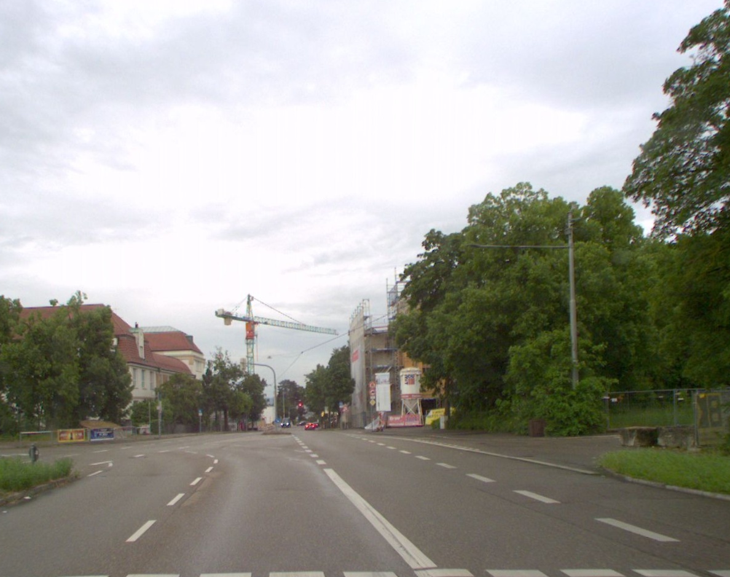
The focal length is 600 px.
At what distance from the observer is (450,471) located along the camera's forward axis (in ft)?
50.1

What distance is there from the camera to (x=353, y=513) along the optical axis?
8.55 m

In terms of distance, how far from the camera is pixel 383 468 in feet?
51.4

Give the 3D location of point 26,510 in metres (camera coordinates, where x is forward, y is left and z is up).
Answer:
(9.20, 5.95, -3.77)

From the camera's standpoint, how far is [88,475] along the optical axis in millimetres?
14841

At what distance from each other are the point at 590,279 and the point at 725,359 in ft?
61.2

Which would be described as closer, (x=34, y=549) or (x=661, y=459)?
(x=34, y=549)

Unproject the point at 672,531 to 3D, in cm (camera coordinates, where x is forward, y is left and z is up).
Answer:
(777, -381, -304)

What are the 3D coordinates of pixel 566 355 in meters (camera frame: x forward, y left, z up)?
(31.60, -9.73, -3.49)

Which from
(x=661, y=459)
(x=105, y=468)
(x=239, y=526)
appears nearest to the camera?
(x=239, y=526)

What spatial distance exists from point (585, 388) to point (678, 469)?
1861 centimetres

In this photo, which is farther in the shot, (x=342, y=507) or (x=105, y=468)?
(x=105, y=468)

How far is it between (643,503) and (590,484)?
2538mm

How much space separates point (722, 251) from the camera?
17.5m

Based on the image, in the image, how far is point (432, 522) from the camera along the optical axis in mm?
7978

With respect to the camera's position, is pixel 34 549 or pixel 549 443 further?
pixel 549 443

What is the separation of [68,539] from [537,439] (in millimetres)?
24395

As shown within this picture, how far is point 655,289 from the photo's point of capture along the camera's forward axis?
1742 cm

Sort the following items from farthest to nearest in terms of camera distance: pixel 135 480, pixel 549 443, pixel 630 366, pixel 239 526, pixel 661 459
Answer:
pixel 630 366 > pixel 549 443 > pixel 661 459 > pixel 135 480 > pixel 239 526

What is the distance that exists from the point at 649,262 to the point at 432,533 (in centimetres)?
3565

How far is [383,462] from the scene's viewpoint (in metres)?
17.5

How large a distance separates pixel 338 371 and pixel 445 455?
5174cm

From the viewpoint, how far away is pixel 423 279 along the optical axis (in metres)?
41.9
